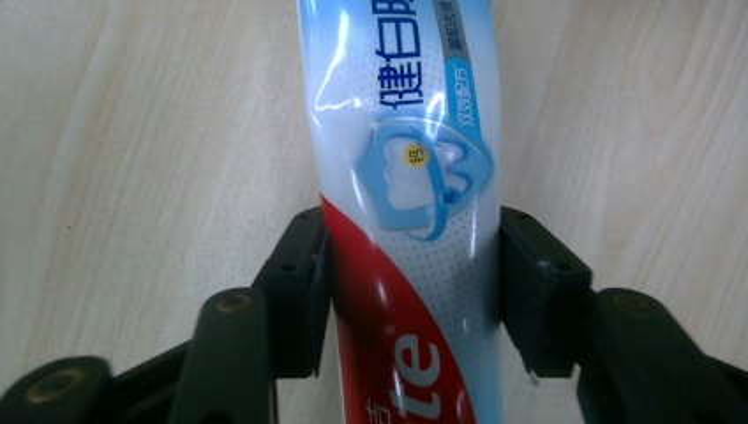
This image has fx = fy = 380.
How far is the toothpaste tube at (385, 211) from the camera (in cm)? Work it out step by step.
Actual span ≈ 3.6 cm
Edges: (325, 212), (498, 210)
Apparent span = √((498 - 325)² + (212 - 210)²) = 173 px
Depth = focal length · actual span / apparent span = 380 · 3.6 / 173 = 7.9 cm
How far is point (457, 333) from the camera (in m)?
0.074
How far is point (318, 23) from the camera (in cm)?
7.8
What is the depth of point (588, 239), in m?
0.119
